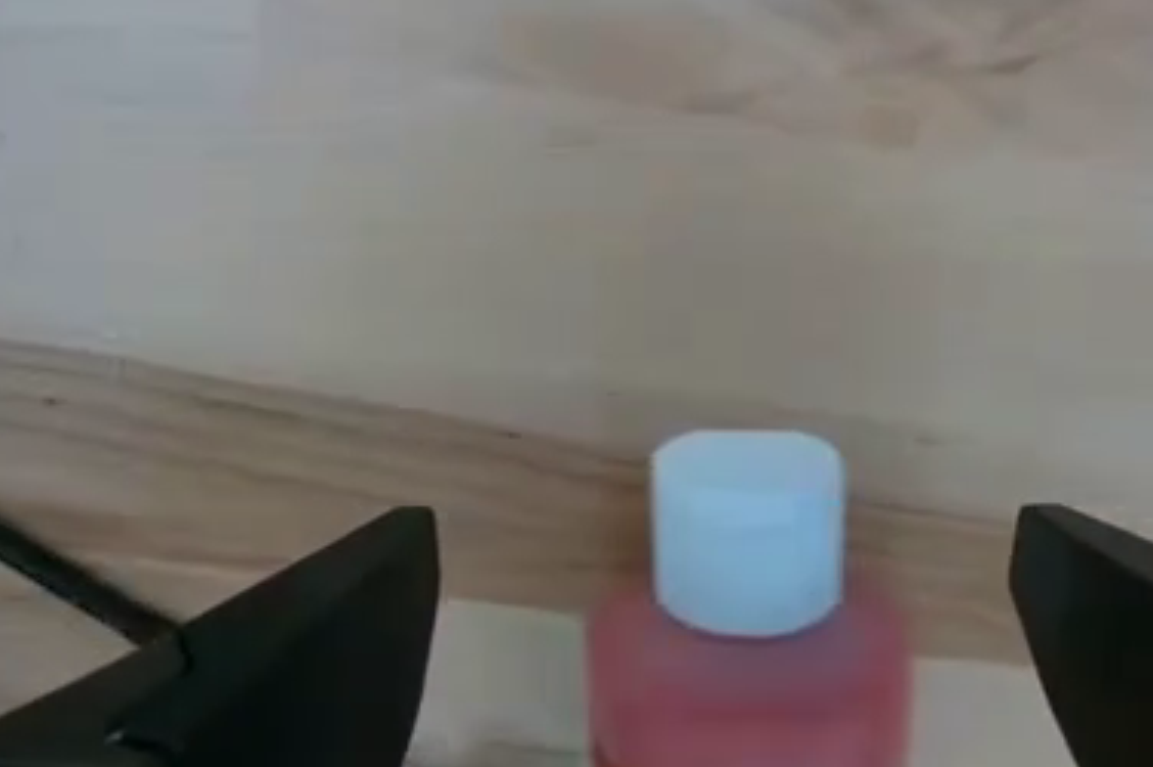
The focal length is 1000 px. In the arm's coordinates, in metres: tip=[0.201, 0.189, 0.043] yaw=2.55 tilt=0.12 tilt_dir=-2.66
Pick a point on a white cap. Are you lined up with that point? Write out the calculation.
White cap: at (743, 526)
Where the gripper would land: (714, 473)
Offset right in the image ≈ 0.004 m
Offset up in the image ≈ -0.007 m
Image right, in the arm's axes = (cos(yaw), sin(yaw)) = (cos(2.55), sin(2.55)) = (-0.830, 0.558)
Image up, in the arm's axes = (-sin(yaw), cos(yaw)) = (-0.558, -0.830)
Move = offset right × image right + offset up × image up = 0.004 × (-0.830, 0.558) + (-0.007) × (-0.558, -0.830) = (0.001, 0.008) m
New position = tip + move = (0.201, 0.189) + (0.001, 0.008) = (0.202, 0.197) m
Length of the move = √(0.001² + 0.008²) = 0.008 m
Lined up (within 0.02 m)? 0.008 < 0.02, so yes
